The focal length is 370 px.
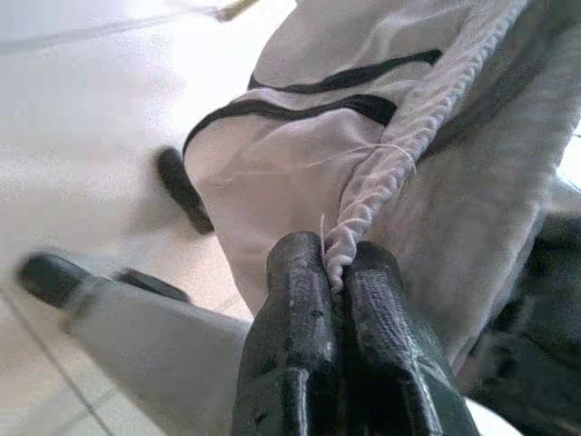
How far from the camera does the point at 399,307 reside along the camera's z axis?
2.50 inches

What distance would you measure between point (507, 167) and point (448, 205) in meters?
0.018

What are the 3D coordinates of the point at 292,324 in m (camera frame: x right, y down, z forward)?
(0.000, 0.017, 0.061)

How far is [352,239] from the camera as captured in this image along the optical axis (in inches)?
3.15

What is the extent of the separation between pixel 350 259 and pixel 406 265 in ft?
0.090

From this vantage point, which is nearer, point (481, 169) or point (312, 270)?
point (312, 270)

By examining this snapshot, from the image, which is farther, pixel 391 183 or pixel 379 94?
pixel 379 94

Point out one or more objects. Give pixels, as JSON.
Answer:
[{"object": "grey garment", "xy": [300, 173]}]

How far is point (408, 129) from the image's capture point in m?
0.094

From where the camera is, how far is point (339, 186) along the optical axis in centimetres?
10.4

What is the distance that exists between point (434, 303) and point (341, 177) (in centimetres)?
4.1

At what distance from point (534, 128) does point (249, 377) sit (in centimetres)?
10.0

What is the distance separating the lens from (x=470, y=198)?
0.329 ft

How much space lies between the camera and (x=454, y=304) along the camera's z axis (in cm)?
8.7

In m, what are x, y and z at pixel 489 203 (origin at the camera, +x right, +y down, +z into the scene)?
(0.051, -0.004, 0.097)

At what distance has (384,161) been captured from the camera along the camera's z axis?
91mm

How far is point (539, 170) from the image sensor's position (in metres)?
0.095

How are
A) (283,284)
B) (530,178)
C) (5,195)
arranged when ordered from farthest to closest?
(5,195)
(530,178)
(283,284)
